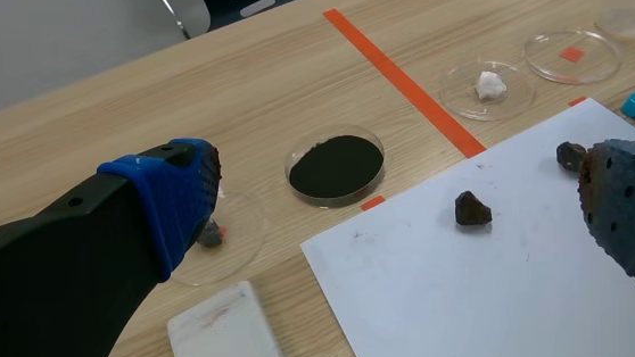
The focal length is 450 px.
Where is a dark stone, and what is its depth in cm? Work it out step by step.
Location: (471, 212)
Endpoints: (455, 208), (489, 208)
Size in pixels = 489 - 455 = 34 px
Actual size ≈ 2.4 cm
Depth = focal length * actual size / size in pixels = 450 * 2.4 / 34 = 31.8 cm
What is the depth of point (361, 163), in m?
0.389
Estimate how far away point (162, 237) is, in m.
0.093
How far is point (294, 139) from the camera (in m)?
0.431
